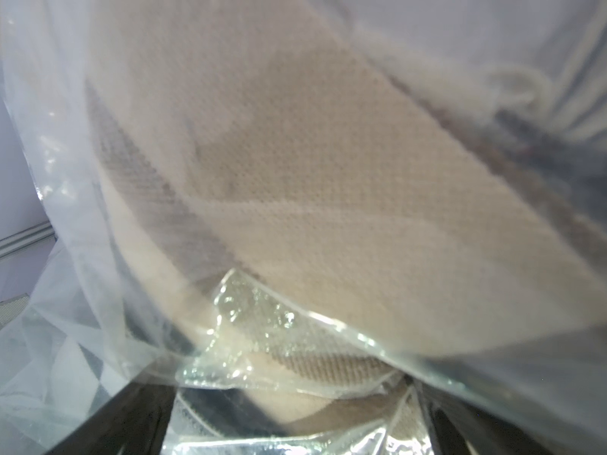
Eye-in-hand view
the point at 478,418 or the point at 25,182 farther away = The point at 25,182.
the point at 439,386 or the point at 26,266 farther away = The point at 26,266.
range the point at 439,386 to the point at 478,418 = 0.016 m.
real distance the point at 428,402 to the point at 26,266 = 0.976 m.
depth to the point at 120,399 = 0.070 m.
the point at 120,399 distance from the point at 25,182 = 0.686 m.
